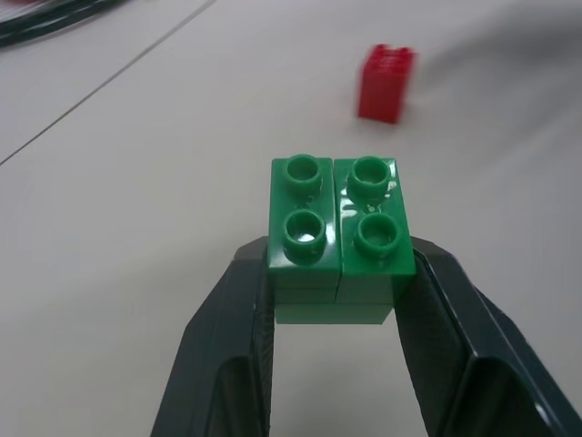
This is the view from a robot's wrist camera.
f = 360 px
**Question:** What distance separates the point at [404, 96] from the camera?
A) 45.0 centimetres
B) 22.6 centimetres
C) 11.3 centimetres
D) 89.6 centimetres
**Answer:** B) 22.6 centimetres

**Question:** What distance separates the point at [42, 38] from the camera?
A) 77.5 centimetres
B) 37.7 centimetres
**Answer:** B) 37.7 centimetres

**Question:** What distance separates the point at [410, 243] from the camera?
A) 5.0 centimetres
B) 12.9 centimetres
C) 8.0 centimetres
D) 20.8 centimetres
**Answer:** C) 8.0 centimetres

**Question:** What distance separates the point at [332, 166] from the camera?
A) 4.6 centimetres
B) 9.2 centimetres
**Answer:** B) 9.2 centimetres

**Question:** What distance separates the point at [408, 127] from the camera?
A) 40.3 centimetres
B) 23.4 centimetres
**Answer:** B) 23.4 centimetres

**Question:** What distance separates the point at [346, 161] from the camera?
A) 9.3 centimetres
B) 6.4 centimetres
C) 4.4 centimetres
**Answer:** A) 9.3 centimetres

